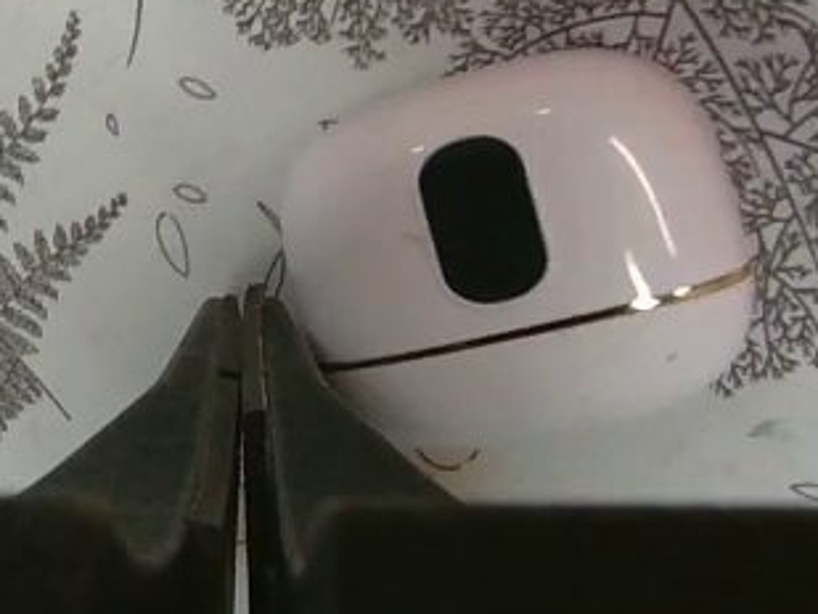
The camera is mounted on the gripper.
the white charging case at pixel (522, 255) measured width	54 millimeters.
